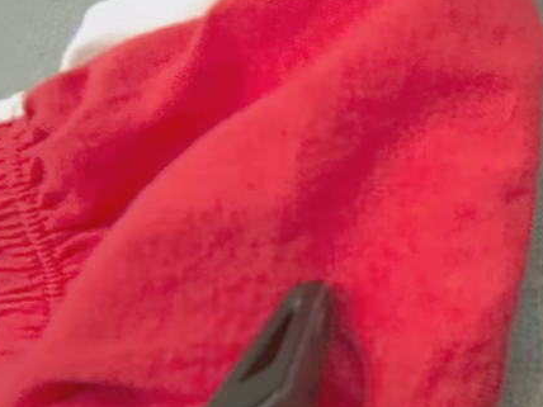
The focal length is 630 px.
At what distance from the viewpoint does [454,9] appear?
0.322 ft

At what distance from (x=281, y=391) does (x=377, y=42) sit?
57mm

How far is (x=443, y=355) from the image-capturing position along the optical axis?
0.290 feet

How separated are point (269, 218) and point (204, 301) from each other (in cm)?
1.8

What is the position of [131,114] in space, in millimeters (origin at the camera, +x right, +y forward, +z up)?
(-27, 137, 18)

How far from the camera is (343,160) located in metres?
0.106

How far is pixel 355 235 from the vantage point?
0.350 ft

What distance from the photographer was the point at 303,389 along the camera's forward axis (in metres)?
0.089

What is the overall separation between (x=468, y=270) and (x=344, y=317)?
0.023 meters

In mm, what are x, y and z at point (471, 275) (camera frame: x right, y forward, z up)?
(30, 91, -11)

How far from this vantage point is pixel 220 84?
0.433 ft

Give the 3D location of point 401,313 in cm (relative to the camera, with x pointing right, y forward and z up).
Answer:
(2.0, 9.6, -1.7)

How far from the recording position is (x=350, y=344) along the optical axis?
3.97 inches

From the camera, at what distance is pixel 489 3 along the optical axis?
0.318ft

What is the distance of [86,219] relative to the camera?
0.471 ft
